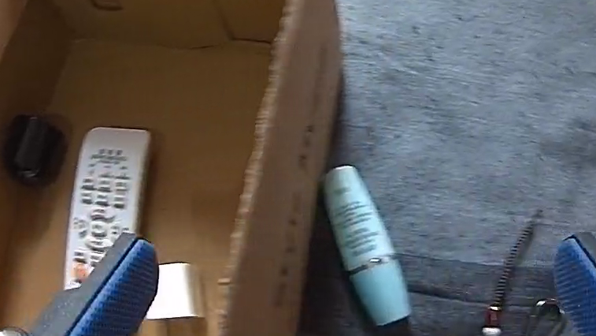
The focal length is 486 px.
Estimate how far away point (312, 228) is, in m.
0.26
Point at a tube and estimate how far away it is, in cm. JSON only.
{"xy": [364, 245], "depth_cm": 24.0}
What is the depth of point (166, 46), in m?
0.32
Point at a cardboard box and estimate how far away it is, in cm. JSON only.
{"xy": [283, 181], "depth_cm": 18.7}
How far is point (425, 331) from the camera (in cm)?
23.8
